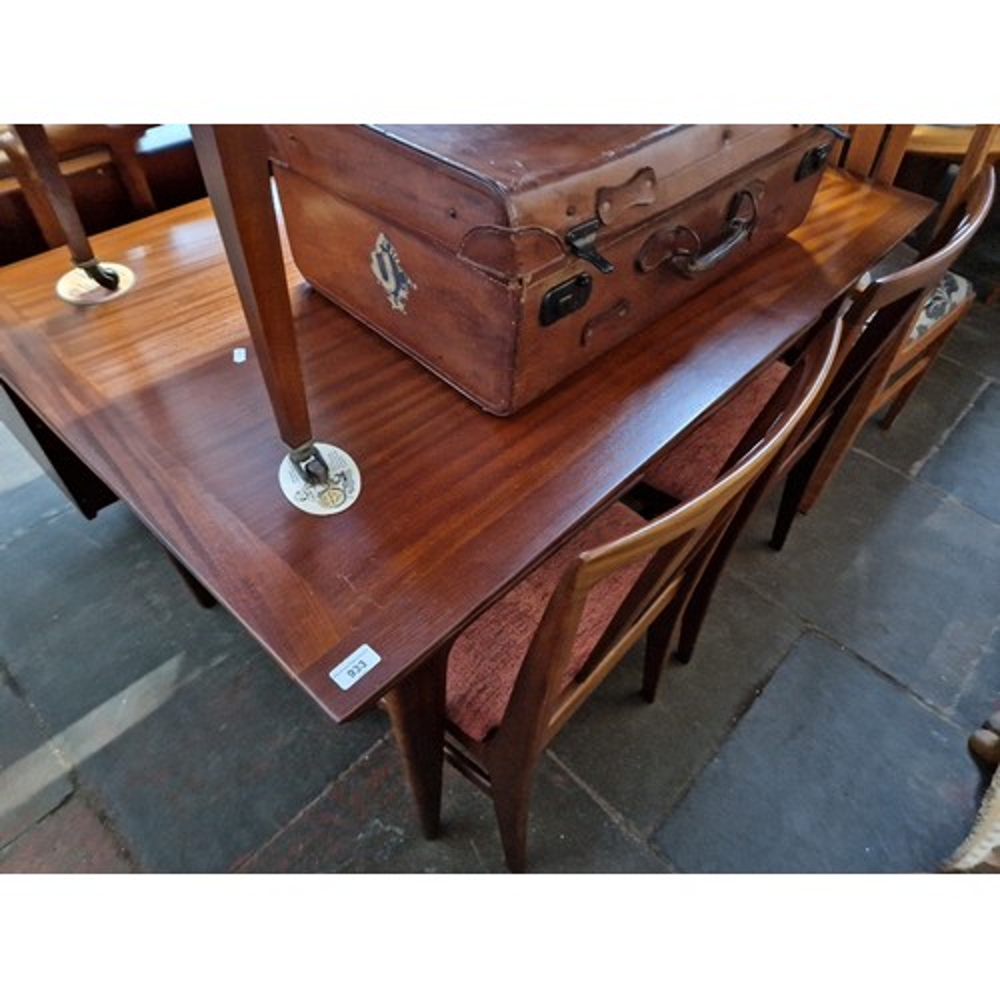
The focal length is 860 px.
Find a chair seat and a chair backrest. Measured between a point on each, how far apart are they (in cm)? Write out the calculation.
Chair seat: pixel (519, 625), depth: about 105.9 cm
Chair backrest: pixel (657, 559), depth: about 86.4 cm
Difference in the image plane: about 16.3 cm
Depth difference = 105.9 - 86.4 = 19.5 cm
Straight-line distance = sqrt(difference in the image plane^2 + depth difference^2) = sqrt(16.3^2 + 19.5^2) = 25.4 cm
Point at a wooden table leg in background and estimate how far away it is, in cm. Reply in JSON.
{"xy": [261, 273], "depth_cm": 72.4}
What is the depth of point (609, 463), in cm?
90.6
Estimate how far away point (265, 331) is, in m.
0.76
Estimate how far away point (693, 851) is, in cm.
128.8
